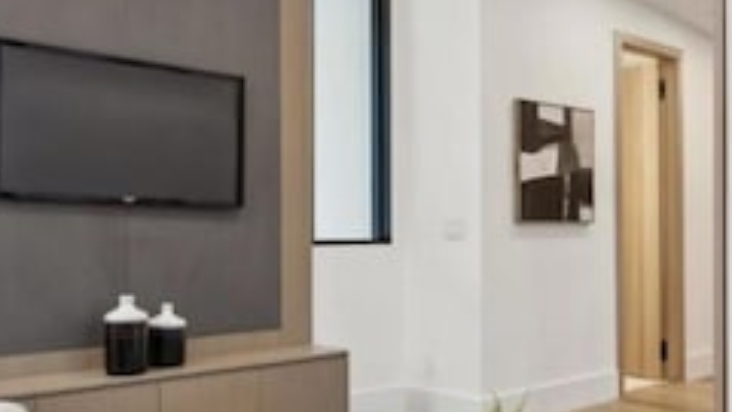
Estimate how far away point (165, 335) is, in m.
3.920
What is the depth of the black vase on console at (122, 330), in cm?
375.8
